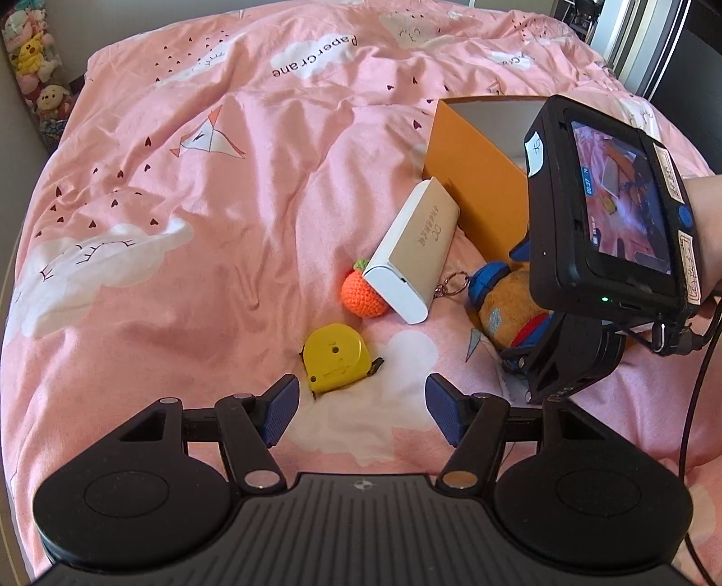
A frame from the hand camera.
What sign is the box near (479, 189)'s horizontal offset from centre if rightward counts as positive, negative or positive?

Positive

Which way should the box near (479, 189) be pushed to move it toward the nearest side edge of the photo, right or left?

Right

